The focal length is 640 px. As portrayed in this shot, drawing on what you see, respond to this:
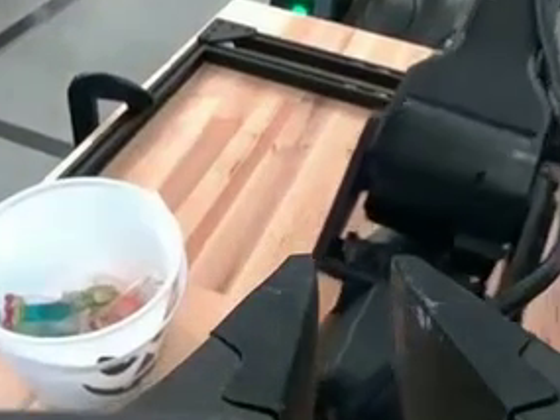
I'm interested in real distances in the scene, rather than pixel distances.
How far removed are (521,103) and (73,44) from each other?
246.5 cm

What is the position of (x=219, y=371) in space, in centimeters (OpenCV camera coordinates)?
(-0.6, 1.7, 6.7)

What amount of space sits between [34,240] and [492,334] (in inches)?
17.98

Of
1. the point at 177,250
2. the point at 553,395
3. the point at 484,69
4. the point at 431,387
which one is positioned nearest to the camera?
the point at 553,395

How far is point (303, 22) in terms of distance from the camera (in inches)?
36.00

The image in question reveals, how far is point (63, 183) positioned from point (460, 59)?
1.073 feet

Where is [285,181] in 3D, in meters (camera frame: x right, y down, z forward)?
(0.007, -0.031, 0.677)

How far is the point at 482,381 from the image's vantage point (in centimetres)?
6.6

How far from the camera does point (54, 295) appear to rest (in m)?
0.496

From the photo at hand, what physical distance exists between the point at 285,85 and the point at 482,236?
1.946ft

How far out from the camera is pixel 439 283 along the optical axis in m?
0.092

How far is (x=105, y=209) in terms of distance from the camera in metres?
0.495

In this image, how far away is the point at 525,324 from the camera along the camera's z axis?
56.4 cm

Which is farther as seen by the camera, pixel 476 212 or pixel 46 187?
pixel 46 187

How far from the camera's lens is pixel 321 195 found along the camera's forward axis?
0.666 m

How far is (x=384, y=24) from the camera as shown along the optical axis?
2495 mm

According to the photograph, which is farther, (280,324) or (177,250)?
(177,250)

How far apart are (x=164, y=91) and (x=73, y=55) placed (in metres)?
1.827

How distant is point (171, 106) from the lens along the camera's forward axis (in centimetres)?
75.3

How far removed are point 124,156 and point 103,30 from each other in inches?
81.04

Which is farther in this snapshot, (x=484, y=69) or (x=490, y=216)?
(x=484, y=69)

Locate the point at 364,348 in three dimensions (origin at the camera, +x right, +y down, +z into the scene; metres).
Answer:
(0.028, 0.045, 0.210)

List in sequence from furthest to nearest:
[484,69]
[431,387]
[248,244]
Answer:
[248,244] > [484,69] > [431,387]
